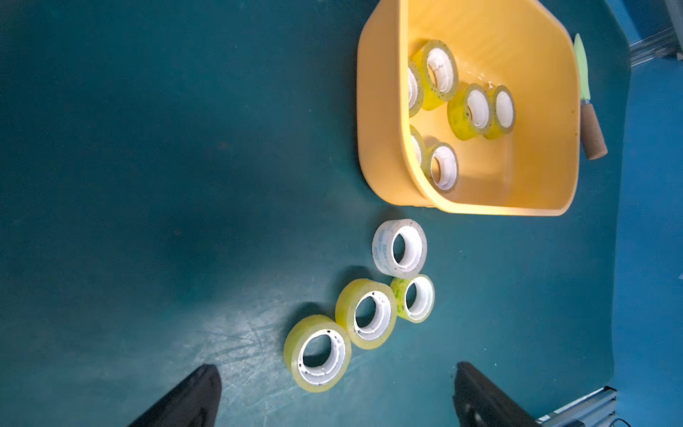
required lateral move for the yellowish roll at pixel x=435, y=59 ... right
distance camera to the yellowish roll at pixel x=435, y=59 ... 208mm
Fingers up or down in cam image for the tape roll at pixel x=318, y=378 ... down
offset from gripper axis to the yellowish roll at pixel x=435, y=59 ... right 85mm, then up 116mm
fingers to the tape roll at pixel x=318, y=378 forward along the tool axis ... 39mm
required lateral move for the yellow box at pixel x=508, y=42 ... right
